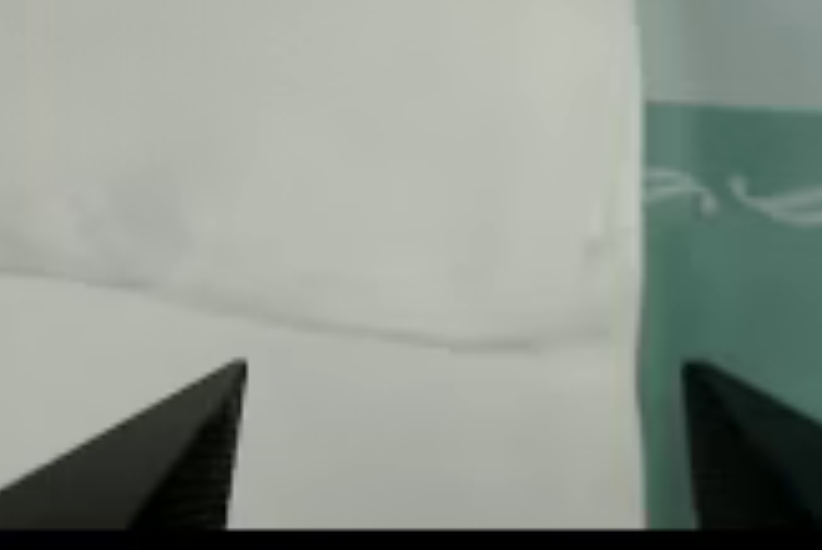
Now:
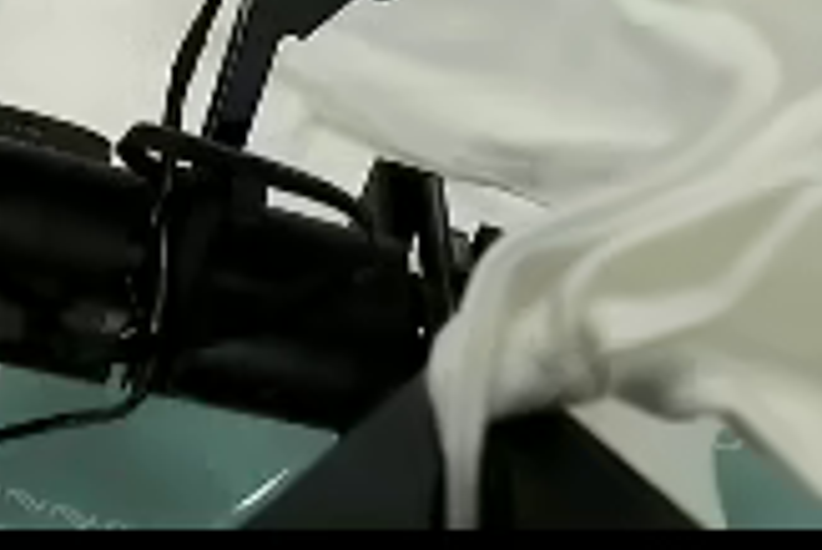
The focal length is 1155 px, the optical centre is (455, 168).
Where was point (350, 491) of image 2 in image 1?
on the gripper
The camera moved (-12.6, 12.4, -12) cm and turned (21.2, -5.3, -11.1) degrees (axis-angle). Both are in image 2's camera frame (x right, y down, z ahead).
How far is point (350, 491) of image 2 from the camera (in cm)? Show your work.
Match in image 1: it moves with the camera, so can't triangulate
Estimated depth ≈ 13.8 cm
